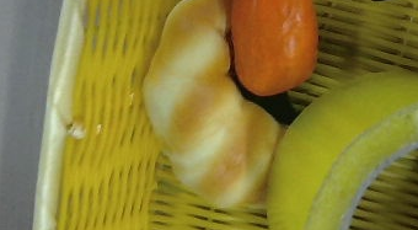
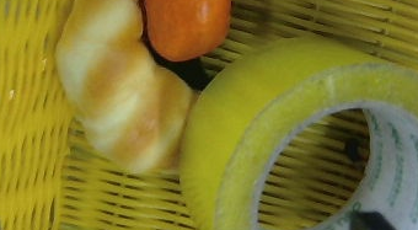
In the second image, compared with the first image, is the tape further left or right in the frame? Left.
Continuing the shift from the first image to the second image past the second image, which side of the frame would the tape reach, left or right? Left.
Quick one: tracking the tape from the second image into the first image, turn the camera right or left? Right.
